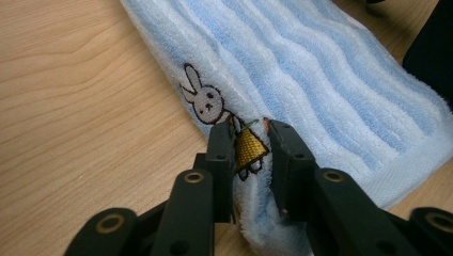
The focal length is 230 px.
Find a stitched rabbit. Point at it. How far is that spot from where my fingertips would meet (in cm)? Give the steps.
Where the fingertips would meet: pixel (246, 143), depth ≈ 11.4 cm
Stitched rabbit: pixel (204, 100), depth ≈ 9.8 cm
Forward = object depth - fingertip depth = 9.8 - 11.4 = -1.6 cm
Right of the fingertips ≈ -1.9 cm
Down from the fingertips ≈ -1.9 cm
Straight-line distance = √(forward² + right² + down²) = √((-1.6)² + (-1.9)² + (-1.9)²) = 3.1 cm
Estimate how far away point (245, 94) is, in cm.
9.6
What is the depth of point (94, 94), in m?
0.12
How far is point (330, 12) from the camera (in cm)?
15.9
